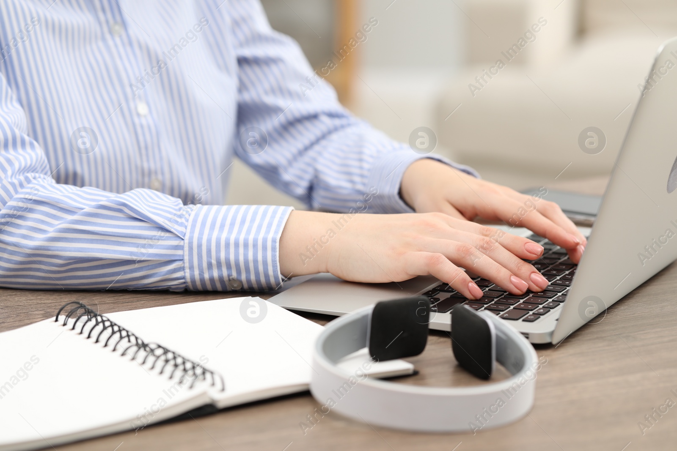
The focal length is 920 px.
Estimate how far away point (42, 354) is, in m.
0.694
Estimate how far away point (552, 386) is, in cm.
66.0
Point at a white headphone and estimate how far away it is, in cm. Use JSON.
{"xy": [409, 341], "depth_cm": 68.9}
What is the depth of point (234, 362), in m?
0.682
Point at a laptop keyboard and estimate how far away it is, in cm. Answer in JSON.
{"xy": [515, 302], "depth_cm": 79.9}
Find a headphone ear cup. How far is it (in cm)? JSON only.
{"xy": [473, 341], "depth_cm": 66.9}
